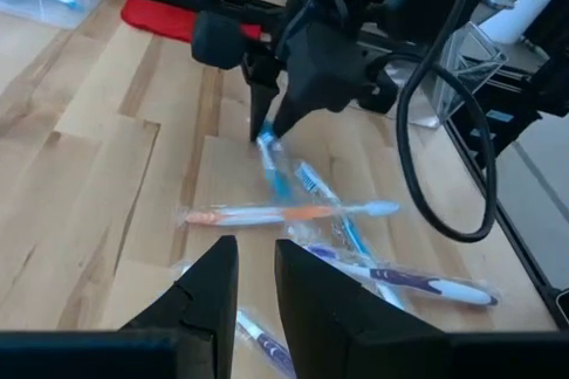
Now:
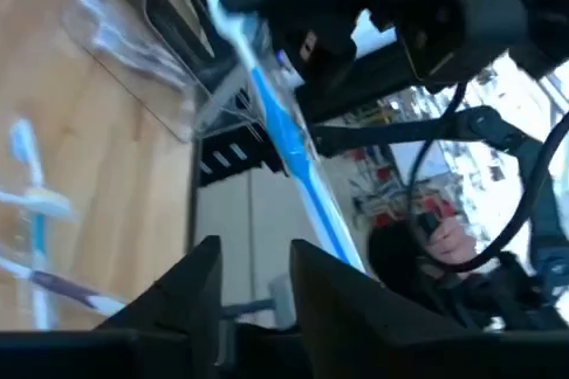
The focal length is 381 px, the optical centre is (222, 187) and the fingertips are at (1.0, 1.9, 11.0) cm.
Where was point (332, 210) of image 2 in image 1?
out of view
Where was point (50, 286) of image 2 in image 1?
[390, 279]
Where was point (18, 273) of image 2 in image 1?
[359, 271]
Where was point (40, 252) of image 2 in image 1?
[366, 252]
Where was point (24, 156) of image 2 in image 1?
[314, 187]
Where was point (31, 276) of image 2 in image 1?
[371, 274]
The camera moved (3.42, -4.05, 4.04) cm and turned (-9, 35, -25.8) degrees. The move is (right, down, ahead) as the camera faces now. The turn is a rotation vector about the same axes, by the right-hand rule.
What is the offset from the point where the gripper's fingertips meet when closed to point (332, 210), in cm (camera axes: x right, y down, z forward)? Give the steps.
Match in image 1: out of view, so can't triangulate
Depth ≈ 17.9 cm
Right of the camera = (x − centre x) × depth ÷ focal length = (332 − 222) × 17.9 ÷ 381 = 5.2 cm
Down from the camera = (y − centre y) × depth ÷ focal length = (210 − 187) × 17.9 ÷ 381 = 1.1 cm
Offset = (right, down, depth) − fingertips = (5.2, 1.1, 17.9) − (1.0, 1.9, 11.0) = (4.2, -0.8, 6.9) cm
Between the fingers? no
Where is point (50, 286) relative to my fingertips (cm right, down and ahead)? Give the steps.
Match in image 1: (390, 279)
Lens distortion: small
Without the rotation = (390, 279) rotated by (9, -35, 25.8) degrees = (113, 223)
Parallax in x = 113 − 50 = 63 px
Pixels from centre = 113 − 222 = -109 px
Depth = (focal length × move right − pixels from centre × move ahead) ÷ parallax = (381 × 3.42 − (-109) × 4.04) ÷ 63 = (1303.02 − (-440.36)) ÷ 63 = 1743.38 ÷ 63 = 27.7 cm
Right of the camera = (x − centre x) × depth ÷ focal length = (50 − 222) × 27.7 ÷ 381 = -12.5 cm
Down from the camera = (y − centre y) × depth ÷ focal length = (286 − 187) × 27.7 ÷ 381 = 7.2 cm
Offset = (right, down, depth) − fingertips = (-12.5, 7.2, 27.7) − (1.0, 1.9, 11.0) = (-13.5, 5.3, 16.7) cm
Between the fingers? no
